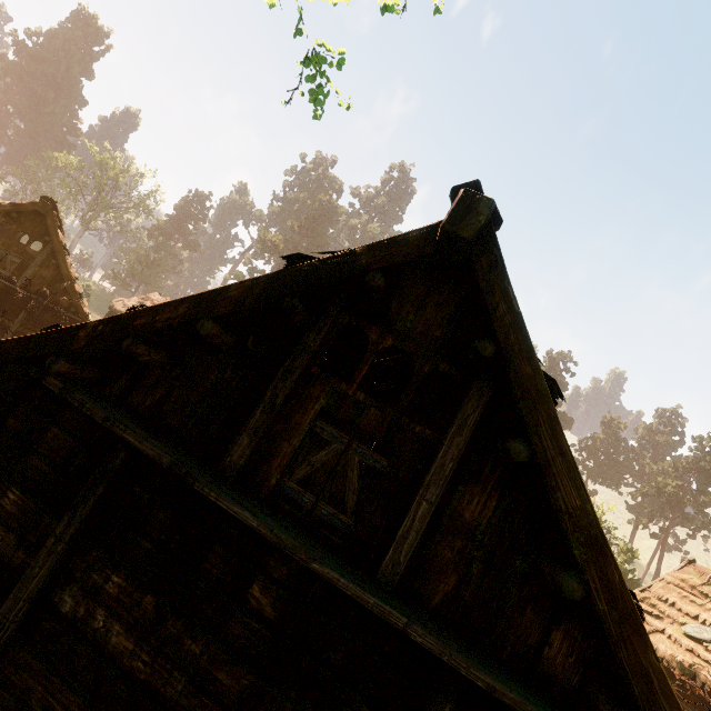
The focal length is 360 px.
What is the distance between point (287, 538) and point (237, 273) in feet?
193

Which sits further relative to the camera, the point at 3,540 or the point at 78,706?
the point at 3,540

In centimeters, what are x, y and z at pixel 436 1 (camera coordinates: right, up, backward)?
(125, 547, -550)

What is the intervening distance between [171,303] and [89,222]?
73.8 metres

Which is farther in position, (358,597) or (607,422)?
(607,422)

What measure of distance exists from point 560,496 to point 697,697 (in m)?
20.1

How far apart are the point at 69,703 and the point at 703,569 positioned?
89.8 ft

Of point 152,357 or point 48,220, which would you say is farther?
point 48,220

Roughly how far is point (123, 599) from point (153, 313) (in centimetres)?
301

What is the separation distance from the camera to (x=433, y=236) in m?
4.13

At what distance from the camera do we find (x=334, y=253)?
4.16 m

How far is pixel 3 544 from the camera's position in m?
3.87

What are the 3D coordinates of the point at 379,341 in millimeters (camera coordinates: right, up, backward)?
(293, 171, -4367)

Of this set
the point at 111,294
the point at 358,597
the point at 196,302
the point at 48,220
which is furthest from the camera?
the point at 111,294

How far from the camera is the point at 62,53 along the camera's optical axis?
6291cm

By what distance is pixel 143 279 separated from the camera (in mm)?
55281

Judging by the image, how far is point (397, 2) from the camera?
6.31 meters

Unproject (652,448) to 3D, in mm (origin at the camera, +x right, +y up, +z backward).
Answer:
(51541, -16088, -61656)

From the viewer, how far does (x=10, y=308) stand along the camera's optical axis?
16.8 meters

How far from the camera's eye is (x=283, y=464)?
416 centimetres

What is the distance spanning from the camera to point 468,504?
12.8 ft

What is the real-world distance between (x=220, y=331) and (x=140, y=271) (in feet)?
214

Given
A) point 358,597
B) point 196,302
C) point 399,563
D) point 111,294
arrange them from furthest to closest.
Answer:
1. point 111,294
2. point 196,302
3. point 399,563
4. point 358,597
